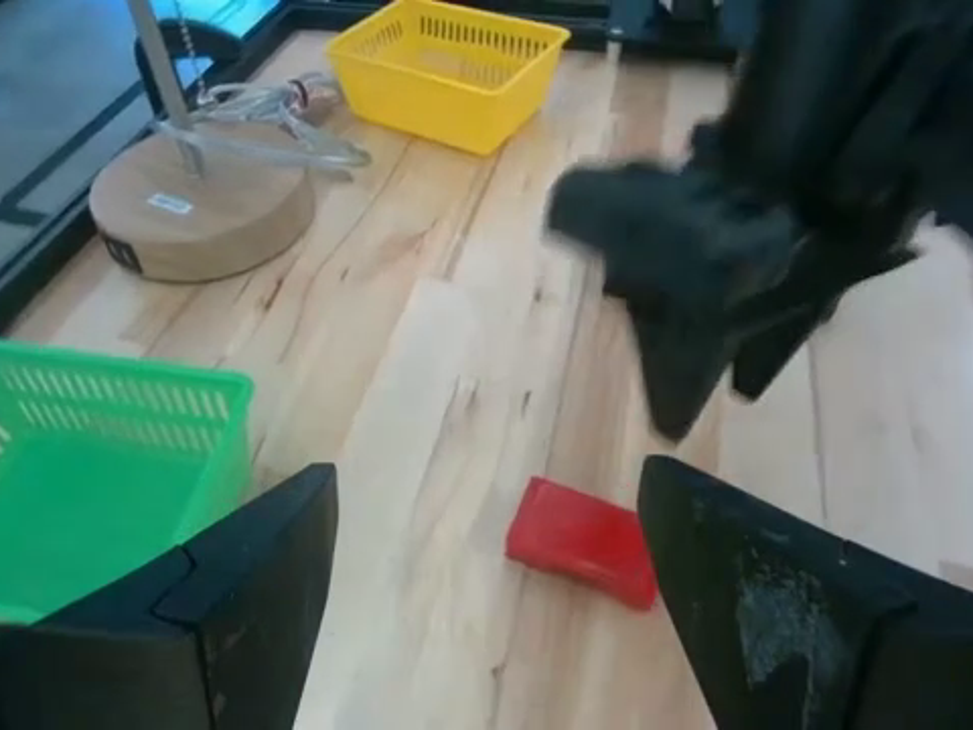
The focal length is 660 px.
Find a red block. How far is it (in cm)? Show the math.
Pixel: (582, 542)
Edge pixels: (576, 580), (608, 501)
Size in the image = √((608 - 576)² + (580 - 501)²) = 85 px
True size ≈ 3.6 cm
Depth = focal length × true size / size in the image = 660 × 3.6 / 85 = 28.0 cm
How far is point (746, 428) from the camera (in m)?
0.318
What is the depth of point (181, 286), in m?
0.405
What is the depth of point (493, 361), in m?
0.353
